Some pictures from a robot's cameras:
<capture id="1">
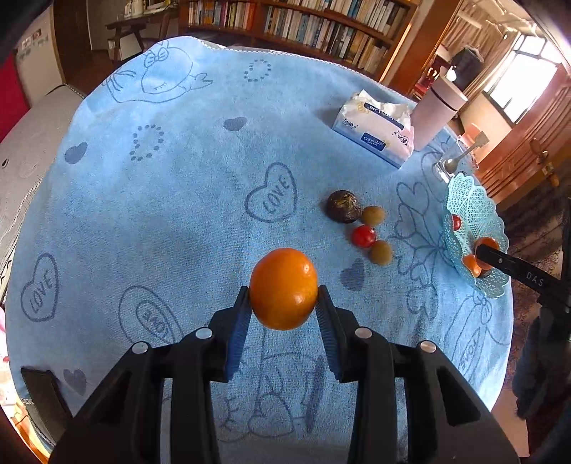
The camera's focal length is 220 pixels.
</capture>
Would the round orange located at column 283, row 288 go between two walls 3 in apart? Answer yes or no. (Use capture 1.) Yes.
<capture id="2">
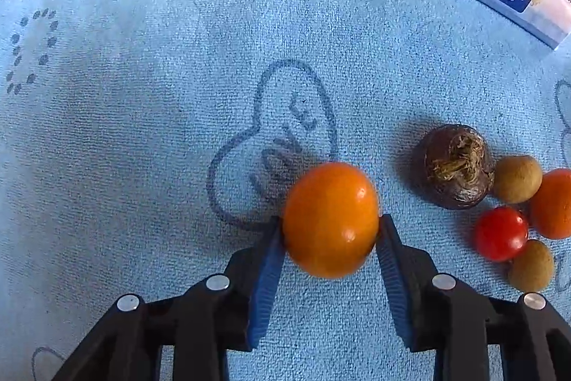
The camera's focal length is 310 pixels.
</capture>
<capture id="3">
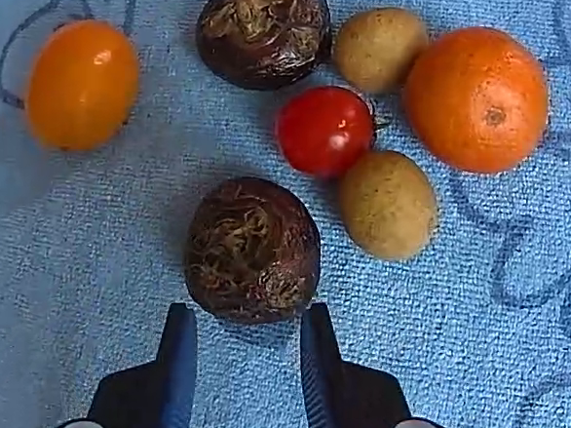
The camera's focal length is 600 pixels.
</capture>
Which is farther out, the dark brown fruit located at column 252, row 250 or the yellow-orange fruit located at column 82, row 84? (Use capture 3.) Of the dark brown fruit located at column 252, row 250 and the yellow-orange fruit located at column 82, row 84, the camera is farther from the yellow-orange fruit.
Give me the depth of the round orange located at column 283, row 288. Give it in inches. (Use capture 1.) The camera sees the round orange located at column 283, row 288 at a depth of 4.1 in.
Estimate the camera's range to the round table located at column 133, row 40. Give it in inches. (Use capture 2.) The depth of the round table located at column 133, row 40 is 5.5 in.
